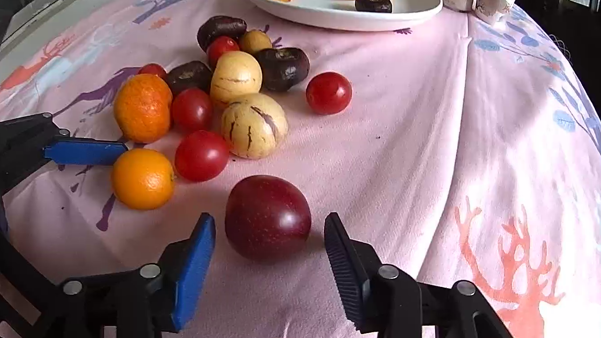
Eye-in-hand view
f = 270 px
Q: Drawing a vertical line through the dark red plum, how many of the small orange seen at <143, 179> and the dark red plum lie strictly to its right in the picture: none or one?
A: none
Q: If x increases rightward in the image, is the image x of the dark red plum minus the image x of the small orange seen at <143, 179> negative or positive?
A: positive
